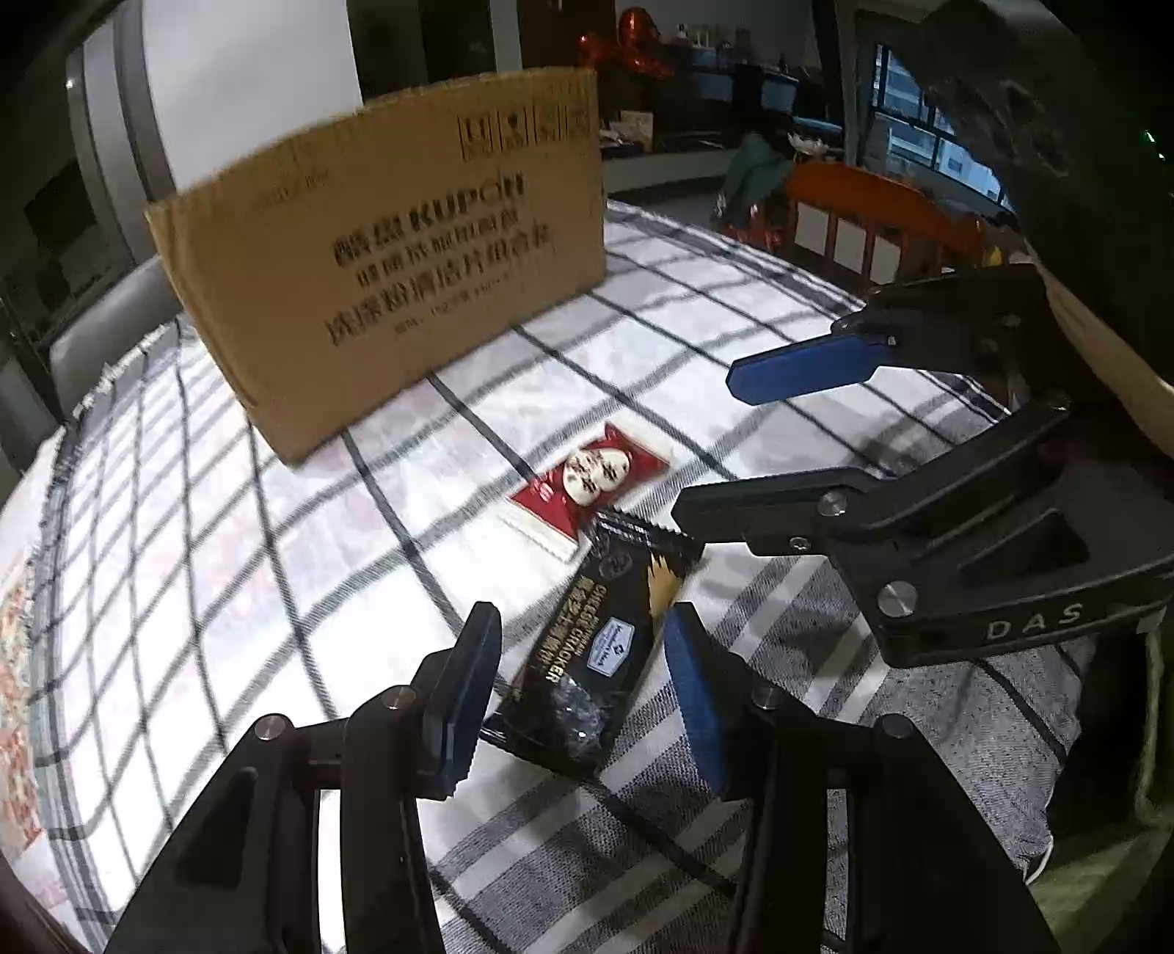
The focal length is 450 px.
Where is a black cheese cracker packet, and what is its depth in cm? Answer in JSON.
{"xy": [560, 717], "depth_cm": 12.4}
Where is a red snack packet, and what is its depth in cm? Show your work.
Position in the image: (556, 505)
Endpoints: (530, 537), (634, 439)
Size in the image = sqrt((634 - 530)^2 + (537 - 439)^2) = 143 px
Real size ≈ 5.6 cm
Distance = focal length * real size / size in the image = 450 * 5.6 / 143 = 17.6 cm
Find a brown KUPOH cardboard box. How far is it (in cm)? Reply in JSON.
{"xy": [360, 253], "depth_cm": 15.9}
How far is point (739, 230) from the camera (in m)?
0.454
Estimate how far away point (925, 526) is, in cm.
6.9
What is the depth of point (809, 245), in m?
0.468
